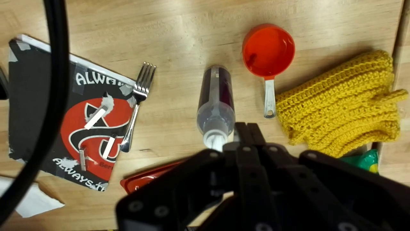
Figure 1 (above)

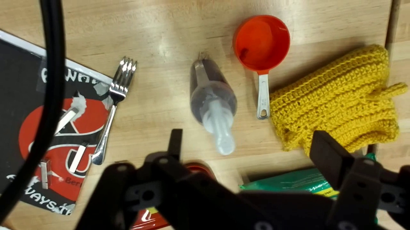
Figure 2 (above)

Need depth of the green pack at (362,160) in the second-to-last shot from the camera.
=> approximately 429 mm
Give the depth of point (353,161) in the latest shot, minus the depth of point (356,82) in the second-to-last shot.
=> -209 mm
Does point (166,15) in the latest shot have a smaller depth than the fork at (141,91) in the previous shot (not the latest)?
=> yes
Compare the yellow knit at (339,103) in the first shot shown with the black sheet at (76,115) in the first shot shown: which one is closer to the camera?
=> the yellow knit
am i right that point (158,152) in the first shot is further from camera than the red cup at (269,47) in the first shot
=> yes
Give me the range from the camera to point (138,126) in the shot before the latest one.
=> approximately 463 mm
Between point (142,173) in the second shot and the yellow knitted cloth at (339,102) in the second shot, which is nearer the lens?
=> point (142,173) in the second shot
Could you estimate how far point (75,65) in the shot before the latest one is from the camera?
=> approximately 402 mm
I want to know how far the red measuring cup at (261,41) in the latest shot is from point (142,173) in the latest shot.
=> approximately 288 mm
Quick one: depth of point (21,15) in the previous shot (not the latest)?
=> approximately 369 mm
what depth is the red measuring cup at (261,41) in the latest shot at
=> approximately 341 mm
